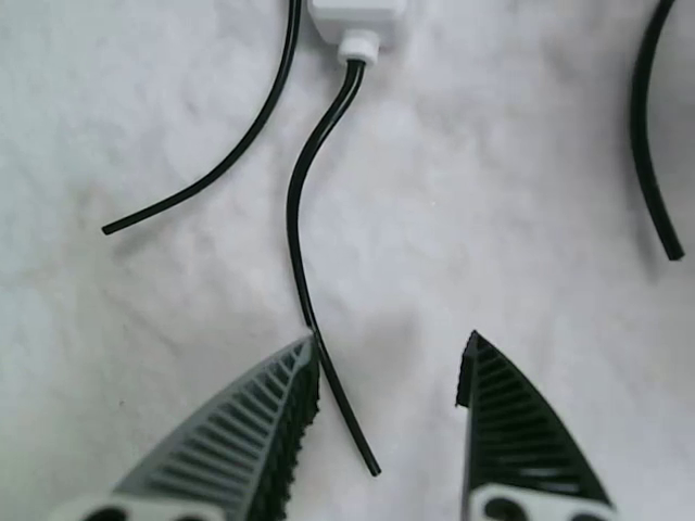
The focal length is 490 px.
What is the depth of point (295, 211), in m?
0.14
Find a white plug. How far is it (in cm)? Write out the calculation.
Pixel: (361, 26)
Opposite edges: (319, 32), (401, 32)
Size in the image = 401 - 319 = 82 px
True size ~ 2.1 cm
Distance from the camera = focal length * true size / size in the image = 490 * 2.1 / 82 = 12.5 cm
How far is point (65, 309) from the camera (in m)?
0.16
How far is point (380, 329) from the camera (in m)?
0.14
